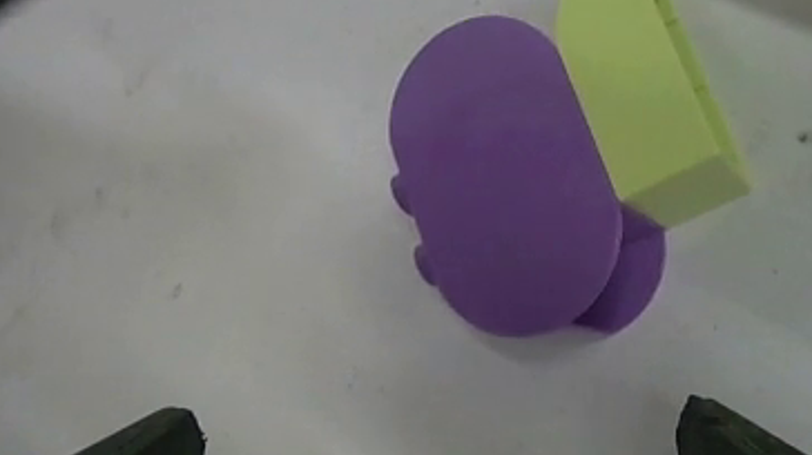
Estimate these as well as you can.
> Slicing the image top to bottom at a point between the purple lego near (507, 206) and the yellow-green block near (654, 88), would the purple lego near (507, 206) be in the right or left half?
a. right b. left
b.
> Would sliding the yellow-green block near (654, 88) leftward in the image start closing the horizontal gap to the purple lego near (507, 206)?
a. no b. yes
b.
